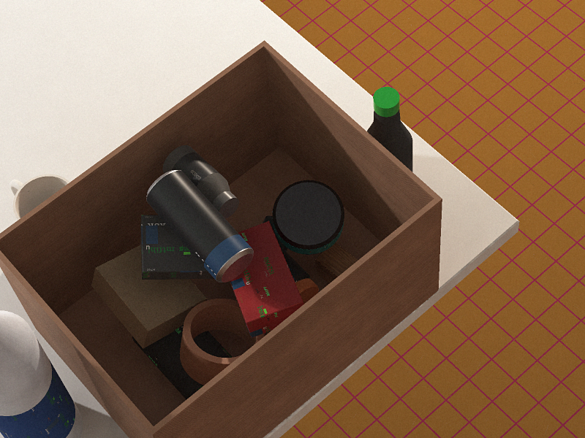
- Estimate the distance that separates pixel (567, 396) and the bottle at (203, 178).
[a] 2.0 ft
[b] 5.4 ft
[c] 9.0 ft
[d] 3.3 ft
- d
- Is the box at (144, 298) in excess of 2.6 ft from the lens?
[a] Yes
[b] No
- a
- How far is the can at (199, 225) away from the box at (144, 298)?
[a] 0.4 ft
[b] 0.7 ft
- a
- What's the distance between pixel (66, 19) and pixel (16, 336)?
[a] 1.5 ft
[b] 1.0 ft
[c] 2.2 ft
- c
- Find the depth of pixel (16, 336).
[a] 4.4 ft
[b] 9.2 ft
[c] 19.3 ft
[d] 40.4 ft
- a
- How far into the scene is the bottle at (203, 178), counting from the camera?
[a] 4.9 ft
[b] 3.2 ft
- a
